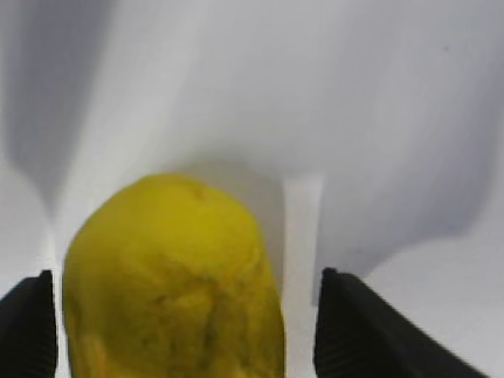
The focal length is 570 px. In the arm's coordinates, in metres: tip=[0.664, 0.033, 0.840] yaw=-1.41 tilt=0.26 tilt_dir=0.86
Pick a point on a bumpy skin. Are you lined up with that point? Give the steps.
Bumpy skin: at (175, 338)
Going straight down, the gripper lands at: (182, 314)
Offset right in the image ~ 0.001 m
Offset up in the image ~ 0.002 m
Image right, in the arm's axes = (cos(yaw), sin(yaw)) = (cos(-1.41), sin(-1.41)) = (0.160, -0.987)
Image up, in the arm's axes = (-sin(yaw), cos(yaw)) = (0.987, 0.160)
Move = offset right * image right + offset up * image up = 0.001 * (0.160, -0.987) + 0.002 * (0.987, 0.160) = (0.002, -0.001) m
Target = tip + move = (0.664, 0.033) + (0.002, -0.001) = (0.666, 0.032) m
Distance to move = sqrt(0.002**2 + (-0.001)**2) = 0.002 m
Lined up (within 0.02 m)? 0.002 < 0.02, so yes
